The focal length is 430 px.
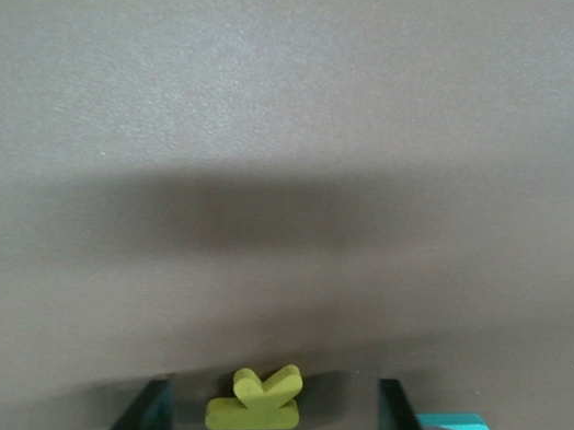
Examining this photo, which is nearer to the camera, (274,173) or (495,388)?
(274,173)

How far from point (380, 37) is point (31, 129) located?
0.11 meters

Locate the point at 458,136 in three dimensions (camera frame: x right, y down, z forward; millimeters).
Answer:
(60, -28, 148)

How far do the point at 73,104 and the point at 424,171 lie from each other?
11.6 centimetres

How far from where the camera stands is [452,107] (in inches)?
5.77

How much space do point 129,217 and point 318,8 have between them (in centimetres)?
9.0

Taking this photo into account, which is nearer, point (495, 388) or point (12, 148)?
point (12, 148)

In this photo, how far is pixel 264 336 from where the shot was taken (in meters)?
0.15

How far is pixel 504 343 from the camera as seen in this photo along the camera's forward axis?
16.2 centimetres

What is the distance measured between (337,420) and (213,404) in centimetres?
4.8

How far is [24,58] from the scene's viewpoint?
0.13 meters

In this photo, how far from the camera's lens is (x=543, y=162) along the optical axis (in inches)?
6.04

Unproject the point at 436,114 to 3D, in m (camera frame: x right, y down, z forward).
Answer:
(0.052, -0.035, 0.146)

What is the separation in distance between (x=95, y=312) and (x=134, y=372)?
0.03m

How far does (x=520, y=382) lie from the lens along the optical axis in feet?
0.54

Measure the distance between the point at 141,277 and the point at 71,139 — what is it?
0.05 meters

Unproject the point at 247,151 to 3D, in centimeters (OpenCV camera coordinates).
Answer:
(-1.3, -2.1, 14.1)

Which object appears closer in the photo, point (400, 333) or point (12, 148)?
point (12, 148)

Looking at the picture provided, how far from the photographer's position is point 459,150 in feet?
0.49

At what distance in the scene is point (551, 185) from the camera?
15.5cm

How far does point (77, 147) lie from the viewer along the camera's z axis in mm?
135
